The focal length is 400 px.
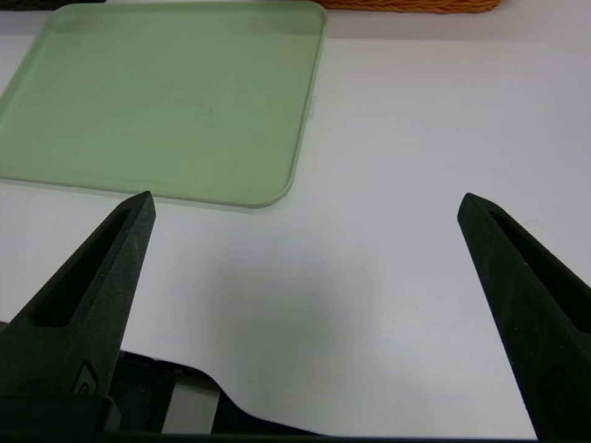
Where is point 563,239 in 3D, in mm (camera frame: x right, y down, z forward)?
(209, 14, 323)

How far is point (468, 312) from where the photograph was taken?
307mm

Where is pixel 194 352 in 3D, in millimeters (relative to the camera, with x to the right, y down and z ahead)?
(-82, 106, 318)

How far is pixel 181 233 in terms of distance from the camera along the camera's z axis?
36.4 centimetres

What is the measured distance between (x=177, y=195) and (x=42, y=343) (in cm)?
32.5

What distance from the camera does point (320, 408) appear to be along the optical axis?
0.291 metres

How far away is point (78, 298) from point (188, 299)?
264 millimetres

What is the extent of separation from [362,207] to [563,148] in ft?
0.588

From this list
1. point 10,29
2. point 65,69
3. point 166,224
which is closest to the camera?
point 166,224

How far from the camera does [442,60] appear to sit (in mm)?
413

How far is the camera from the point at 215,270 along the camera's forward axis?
34.5 cm

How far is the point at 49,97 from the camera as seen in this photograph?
1.508 feet

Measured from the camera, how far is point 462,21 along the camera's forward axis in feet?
1.416

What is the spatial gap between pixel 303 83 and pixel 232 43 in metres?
0.109

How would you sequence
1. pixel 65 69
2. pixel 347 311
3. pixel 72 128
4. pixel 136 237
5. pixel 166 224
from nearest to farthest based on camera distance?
pixel 136 237 < pixel 347 311 < pixel 166 224 < pixel 72 128 < pixel 65 69

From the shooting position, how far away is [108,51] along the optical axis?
479 millimetres

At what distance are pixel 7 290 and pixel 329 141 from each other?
338 millimetres

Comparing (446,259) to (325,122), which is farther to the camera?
(325,122)

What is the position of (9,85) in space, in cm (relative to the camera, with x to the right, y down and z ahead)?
(-35.1, -16.7, 46.6)

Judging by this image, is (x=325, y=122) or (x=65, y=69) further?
(x=65, y=69)

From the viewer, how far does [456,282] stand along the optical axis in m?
0.318

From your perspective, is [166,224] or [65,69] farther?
[65,69]

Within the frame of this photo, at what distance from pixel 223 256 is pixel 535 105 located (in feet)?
1.037
